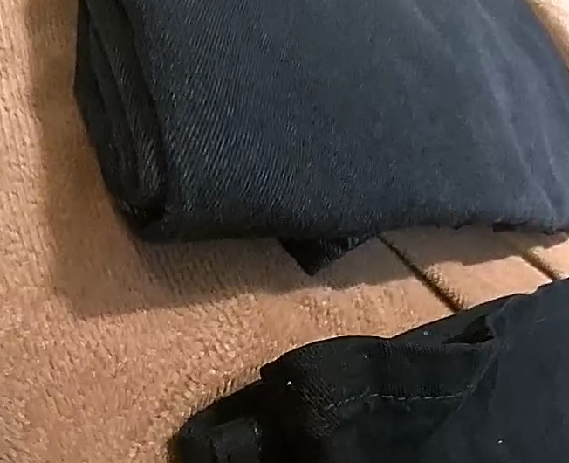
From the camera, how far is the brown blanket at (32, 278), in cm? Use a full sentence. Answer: Relative to the camera, the brown blanket at (32, 278) sits at a depth of 9.6 cm.
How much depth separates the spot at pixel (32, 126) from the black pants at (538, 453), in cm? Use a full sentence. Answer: The camera's distance to the black pants at (538, 453) is greater than its distance to the spot at pixel (32, 126) by 5.6 cm.
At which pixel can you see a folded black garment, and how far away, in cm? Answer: (321, 44), 13.4 cm
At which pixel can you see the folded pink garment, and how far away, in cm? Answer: I can't answer that: there isn't a folded pink garment in the photo.
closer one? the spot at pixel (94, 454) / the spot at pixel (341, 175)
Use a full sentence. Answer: Measured from the camera, the closer of the spot at pixel (94, 454) and the spot at pixel (341, 175) is the spot at pixel (94, 454).
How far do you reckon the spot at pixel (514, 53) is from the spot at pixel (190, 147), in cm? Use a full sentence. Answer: Measured in 3D, the distance from the spot at pixel (514, 53) to the spot at pixel (190, 147) is 23.0 cm.
